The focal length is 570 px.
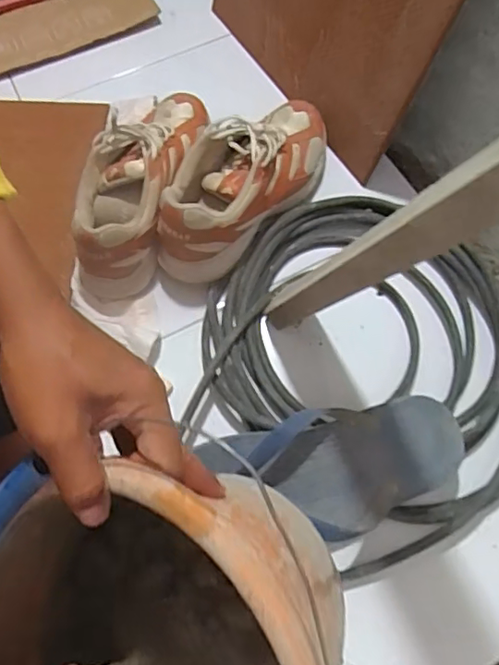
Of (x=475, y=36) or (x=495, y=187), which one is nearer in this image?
(x=495, y=187)

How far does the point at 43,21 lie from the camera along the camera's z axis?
31.64 inches

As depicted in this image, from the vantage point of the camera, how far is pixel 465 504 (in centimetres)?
57.6

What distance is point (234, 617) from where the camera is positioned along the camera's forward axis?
393 mm

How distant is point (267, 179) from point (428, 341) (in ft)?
0.799

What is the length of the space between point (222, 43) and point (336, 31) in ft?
0.791

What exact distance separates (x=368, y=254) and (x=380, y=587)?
13.35 inches

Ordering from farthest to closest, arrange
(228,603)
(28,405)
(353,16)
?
(353,16), (228,603), (28,405)

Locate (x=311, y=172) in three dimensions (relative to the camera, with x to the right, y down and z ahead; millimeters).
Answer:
(75, -194, 670)

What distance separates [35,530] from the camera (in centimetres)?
40.9

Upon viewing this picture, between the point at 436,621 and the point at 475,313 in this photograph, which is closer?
the point at 436,621

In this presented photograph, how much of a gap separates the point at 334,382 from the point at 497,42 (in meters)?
0.376

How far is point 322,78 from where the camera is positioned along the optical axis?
2.333 ft

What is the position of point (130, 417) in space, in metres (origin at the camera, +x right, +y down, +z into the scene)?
(-0.066, 0.045, 0.328)

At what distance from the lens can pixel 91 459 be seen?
1.024 ft

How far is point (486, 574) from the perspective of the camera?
56.7 centimetres

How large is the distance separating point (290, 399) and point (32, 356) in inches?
13.95

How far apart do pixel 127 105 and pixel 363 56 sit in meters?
0.318

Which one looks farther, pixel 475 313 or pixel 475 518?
pixel 475 313

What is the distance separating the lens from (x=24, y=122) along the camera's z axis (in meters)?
0.749

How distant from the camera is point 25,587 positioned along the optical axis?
425 millimetres

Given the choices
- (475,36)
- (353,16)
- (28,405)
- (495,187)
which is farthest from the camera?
(353,16)

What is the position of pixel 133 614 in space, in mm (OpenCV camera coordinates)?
(-83, 197, 441)
